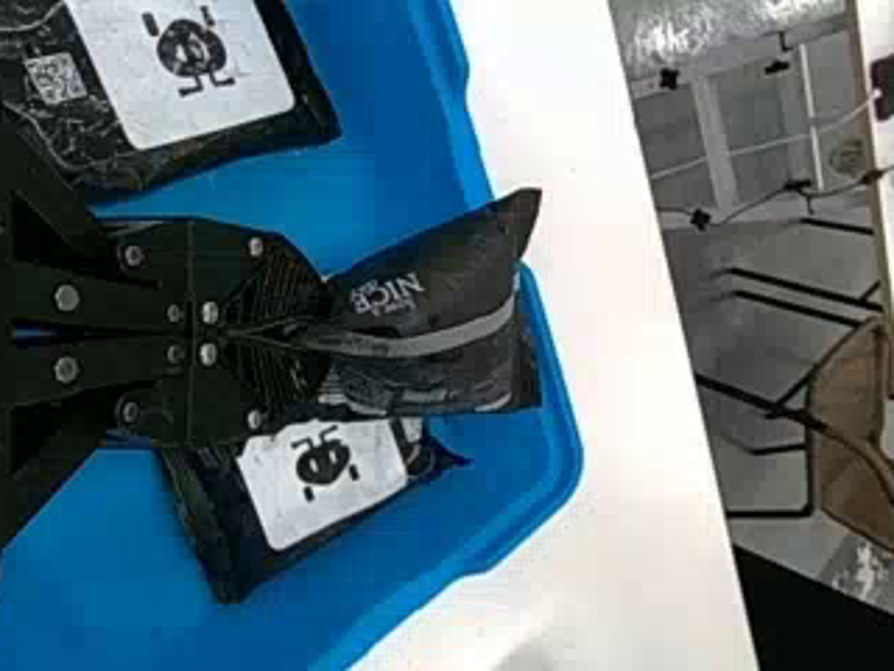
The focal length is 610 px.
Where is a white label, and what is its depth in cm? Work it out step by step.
Pixel: (185, 54)
Edges: (103, 77), (267, 30)
Apparent span = √((267 − 103)² + (77 − 30)²) = 171 px
Physical span ≈ 6.5 cm
Distance = focal length × physical span / apparent span = 610 × 6.5 / 171 = 23.2 cm
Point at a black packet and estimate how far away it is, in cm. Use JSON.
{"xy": [160, 93], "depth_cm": 21.9}
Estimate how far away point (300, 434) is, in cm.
27.6
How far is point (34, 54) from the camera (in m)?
0.191
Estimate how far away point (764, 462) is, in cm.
204.9
